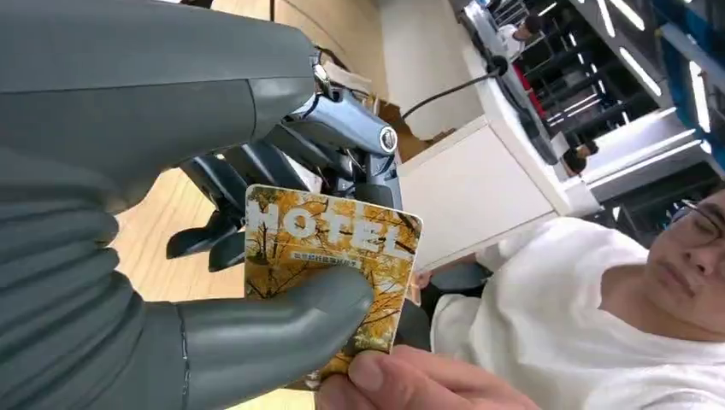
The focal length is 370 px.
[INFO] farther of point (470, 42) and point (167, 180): point (470, 42)
